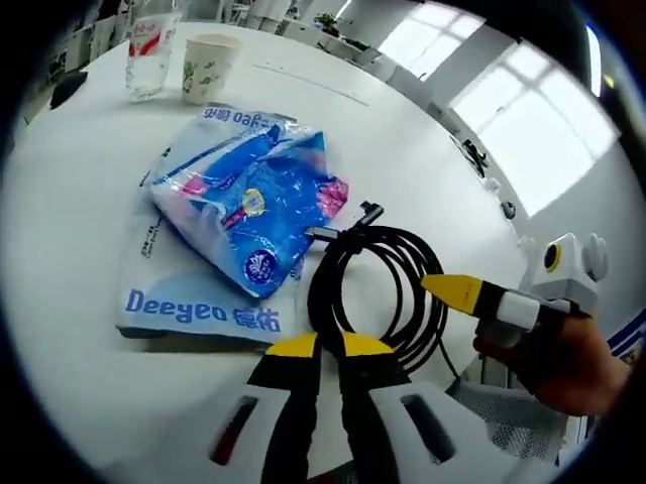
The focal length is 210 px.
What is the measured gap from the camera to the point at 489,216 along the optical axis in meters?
0.644

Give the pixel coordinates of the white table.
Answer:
(91, 333)

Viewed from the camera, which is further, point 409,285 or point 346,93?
point 346,93

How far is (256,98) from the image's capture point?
0.234 m

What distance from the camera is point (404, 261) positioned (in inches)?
6.79

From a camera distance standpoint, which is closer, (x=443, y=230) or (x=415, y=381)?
(x=415, y=381)

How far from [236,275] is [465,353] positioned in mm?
292

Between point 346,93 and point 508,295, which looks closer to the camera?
point 508,295

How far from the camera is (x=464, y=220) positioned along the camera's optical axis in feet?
1.377

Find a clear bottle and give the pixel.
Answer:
[151, 51]

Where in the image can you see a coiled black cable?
[379,287]

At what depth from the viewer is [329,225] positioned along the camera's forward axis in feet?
0.626

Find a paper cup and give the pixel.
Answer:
(209,67)

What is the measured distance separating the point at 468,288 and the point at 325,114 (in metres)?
0.313

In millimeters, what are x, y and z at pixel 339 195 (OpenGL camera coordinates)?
(8, 41, -185)

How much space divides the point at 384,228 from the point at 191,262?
140 mm

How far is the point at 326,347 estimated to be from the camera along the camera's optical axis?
0.131 meters

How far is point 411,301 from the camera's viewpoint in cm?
20.1

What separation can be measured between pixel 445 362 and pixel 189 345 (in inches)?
9.81

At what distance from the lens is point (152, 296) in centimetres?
8.1

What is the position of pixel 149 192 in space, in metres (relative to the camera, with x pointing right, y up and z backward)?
(-0.130, 0.035, -0.110)
